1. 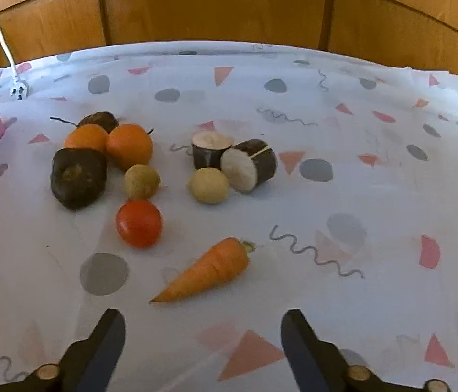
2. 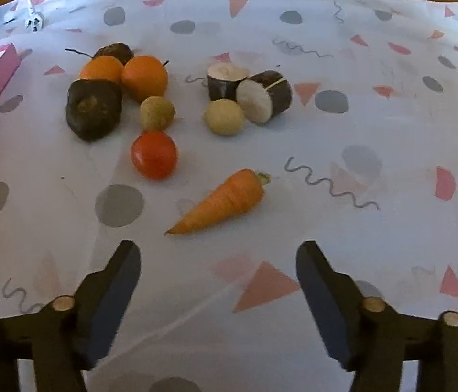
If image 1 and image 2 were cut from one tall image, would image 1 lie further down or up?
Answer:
up
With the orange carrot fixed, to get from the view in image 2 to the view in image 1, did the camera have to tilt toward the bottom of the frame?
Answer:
no
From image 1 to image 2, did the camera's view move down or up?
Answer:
down
